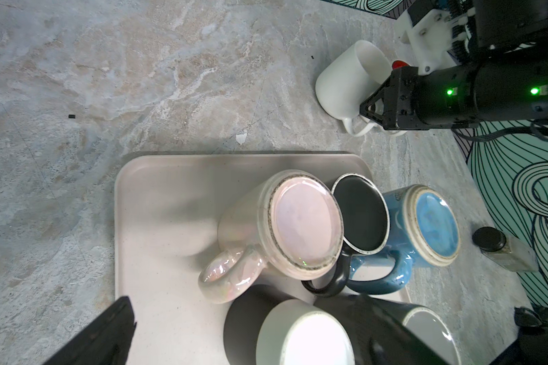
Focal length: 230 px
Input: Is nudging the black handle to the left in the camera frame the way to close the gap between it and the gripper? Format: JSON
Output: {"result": "yes"}
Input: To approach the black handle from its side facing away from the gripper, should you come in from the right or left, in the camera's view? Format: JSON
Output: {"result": "right"}
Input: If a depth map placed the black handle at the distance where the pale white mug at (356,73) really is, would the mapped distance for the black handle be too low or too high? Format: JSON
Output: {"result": "too high"}
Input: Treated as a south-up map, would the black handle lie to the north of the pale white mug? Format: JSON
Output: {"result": "yes"}
